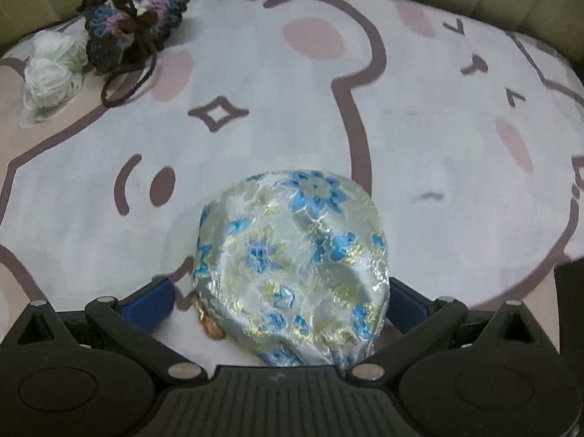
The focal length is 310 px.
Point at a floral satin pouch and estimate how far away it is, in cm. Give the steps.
Pixel: (289, 273)
Edge pixels: (194, 265), (387, 271)
Size in pixels = √((387 - 194)² + (271 - 265)²) = 193 px
True size ≈ 7.9 cm
Distance from the camera = focal length × true size / size in pixels = 310 × 7.9 / 193 = 12.7 cm
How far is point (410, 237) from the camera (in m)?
0.160
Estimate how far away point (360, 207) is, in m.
0.132
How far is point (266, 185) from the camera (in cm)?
13.7
